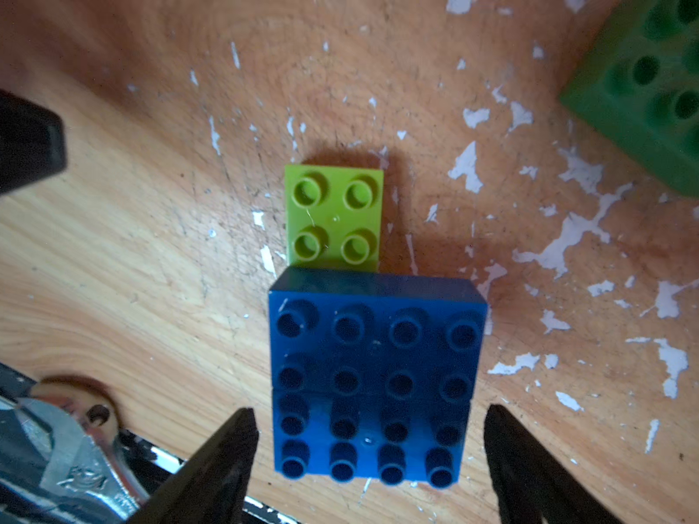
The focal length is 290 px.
1. I'm trying to figure out which is closer to the gripper's fingertips, the blue bricks at (376, 377) or the lime brick at (334, 212). Which is it? Format: JSON
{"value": "blue bricks"}
2. Hey, how would you shift the dark green brick at (696, 95) so it ends up where the blue bricks at (376, 377) is? Use the camera's left/right, up/down and forward/back. Report lengths in centimetres. Count right and up and forward as positive. Format: JSON
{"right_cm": -9.3, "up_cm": -8.0, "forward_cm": 1.1}
